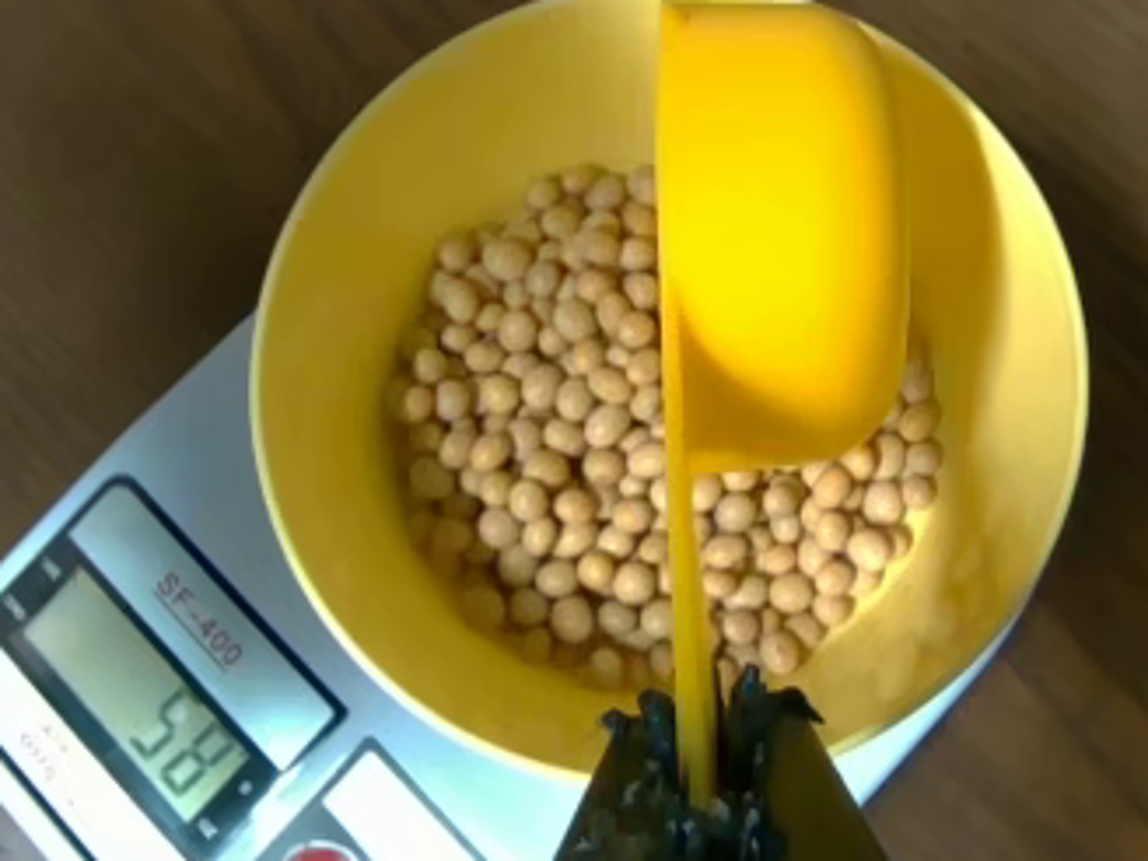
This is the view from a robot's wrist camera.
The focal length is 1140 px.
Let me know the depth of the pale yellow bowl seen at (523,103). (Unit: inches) Approximately 7.4 inches.
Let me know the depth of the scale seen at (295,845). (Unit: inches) Approximately 8.2 inches.
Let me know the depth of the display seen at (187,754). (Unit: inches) Approximately 8.4 inches.
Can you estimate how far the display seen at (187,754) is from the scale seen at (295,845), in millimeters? Approximately 27 millimeters.
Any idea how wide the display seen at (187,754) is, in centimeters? Approximately 1.7 centimeters.
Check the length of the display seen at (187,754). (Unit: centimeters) Approximately 5.0 centimeters.
